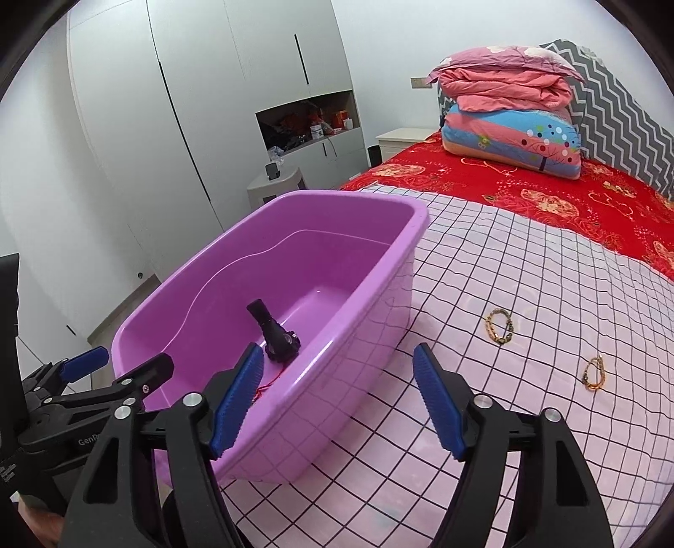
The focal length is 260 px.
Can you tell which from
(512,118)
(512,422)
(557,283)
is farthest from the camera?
(512,118)

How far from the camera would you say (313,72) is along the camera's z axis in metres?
1.468

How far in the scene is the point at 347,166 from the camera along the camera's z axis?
2135 mm

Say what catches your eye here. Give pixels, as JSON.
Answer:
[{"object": "chain", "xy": [500, 326]}]

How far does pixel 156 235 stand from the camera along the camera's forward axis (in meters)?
1.215

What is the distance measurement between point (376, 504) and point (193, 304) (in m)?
0.339

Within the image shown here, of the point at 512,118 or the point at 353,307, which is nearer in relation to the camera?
the point at 353,307

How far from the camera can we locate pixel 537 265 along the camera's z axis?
16.21 inches

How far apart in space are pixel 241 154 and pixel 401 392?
1.627 metres

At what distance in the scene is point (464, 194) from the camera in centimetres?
67.0

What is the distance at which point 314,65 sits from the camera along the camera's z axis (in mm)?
1440

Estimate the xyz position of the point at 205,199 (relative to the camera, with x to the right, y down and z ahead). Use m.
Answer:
(-0.809, -0.532, 1.357)

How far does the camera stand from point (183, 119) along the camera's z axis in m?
1.028

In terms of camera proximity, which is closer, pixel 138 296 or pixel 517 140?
pixel 517 140

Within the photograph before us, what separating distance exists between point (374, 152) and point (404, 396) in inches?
82.40

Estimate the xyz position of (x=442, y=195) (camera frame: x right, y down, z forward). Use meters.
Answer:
(0.303, -0.267, 0.679)

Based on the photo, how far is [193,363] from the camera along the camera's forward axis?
32.1 centimetres

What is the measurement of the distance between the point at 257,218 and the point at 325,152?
5.988 ft
